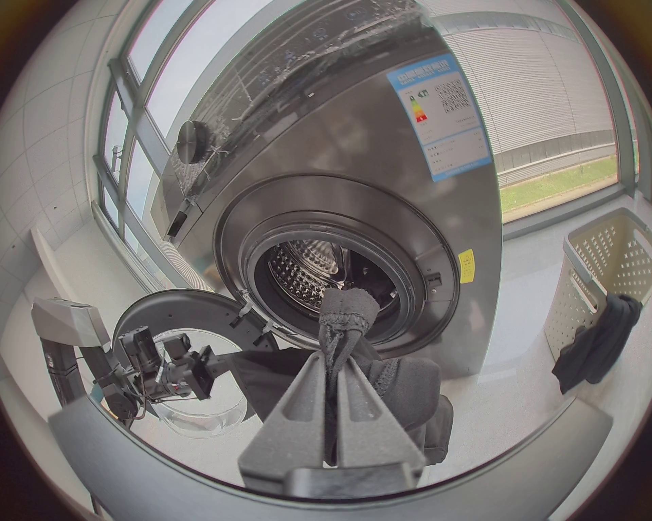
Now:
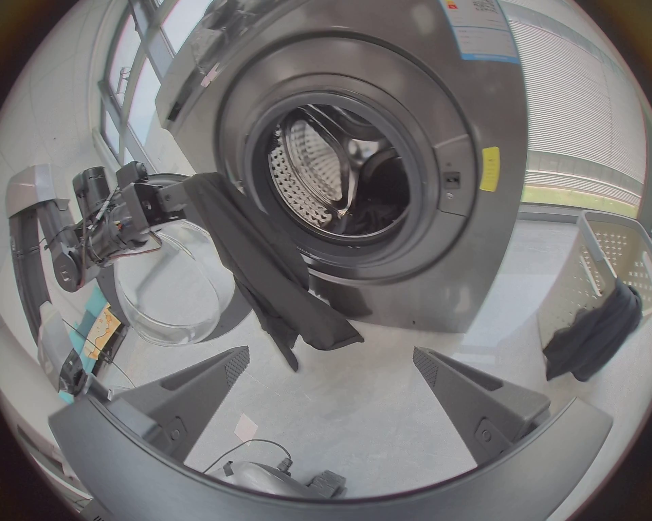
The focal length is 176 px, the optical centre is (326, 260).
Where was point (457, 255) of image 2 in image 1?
[451, 327]
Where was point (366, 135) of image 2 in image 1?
hidden
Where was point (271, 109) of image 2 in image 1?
[264, 240]
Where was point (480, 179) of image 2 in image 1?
[459, 276]
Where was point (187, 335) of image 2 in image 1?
[220, 423]
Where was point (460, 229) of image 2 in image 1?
[449, 310]
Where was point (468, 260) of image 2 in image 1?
[462, 328]
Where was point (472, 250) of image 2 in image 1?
[463, 321]
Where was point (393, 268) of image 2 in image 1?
[397, 343]
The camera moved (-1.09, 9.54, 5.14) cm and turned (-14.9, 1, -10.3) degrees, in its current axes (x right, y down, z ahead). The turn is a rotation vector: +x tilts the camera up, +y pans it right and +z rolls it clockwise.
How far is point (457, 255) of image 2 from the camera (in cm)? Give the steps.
Same point in image 1: (451, 327)
Lens distortion: too large to triangulate
Depth: about 24.9 cm
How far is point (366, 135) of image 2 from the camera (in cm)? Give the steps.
Same point in image 1: hidden, so can't triangulate
Depth: about 40.4 cm
